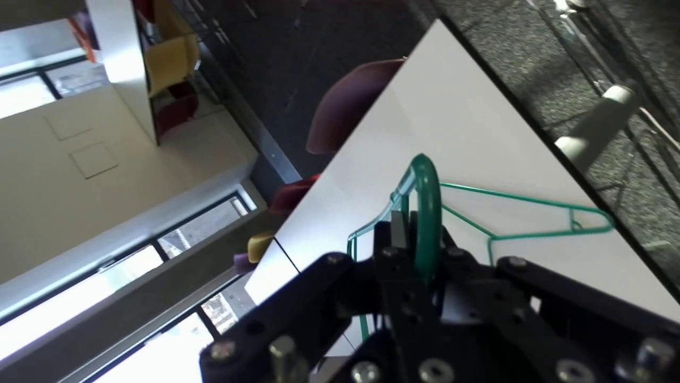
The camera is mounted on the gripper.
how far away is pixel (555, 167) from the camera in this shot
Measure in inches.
approx. 25.1 inches
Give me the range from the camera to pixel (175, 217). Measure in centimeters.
approx. 360.5 centimeters
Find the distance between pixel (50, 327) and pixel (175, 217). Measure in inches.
approx. 53.4 inches
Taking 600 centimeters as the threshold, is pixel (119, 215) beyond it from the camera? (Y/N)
N
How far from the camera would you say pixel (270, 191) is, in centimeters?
approx. 379.1 centimeters
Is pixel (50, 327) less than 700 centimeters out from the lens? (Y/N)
Y
